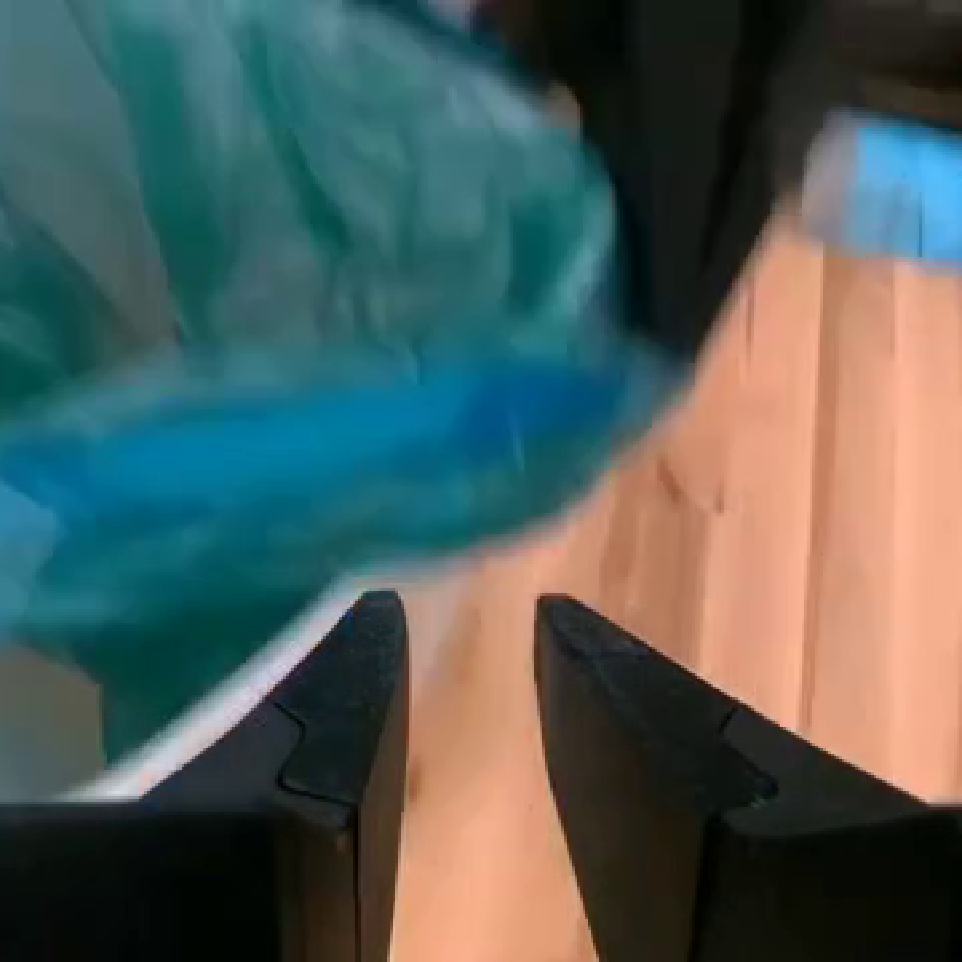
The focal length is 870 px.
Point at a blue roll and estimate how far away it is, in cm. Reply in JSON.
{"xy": [936, 193], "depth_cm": 51.5}
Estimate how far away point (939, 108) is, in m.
0.56
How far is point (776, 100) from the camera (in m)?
0.16
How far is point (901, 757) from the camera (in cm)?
40.3
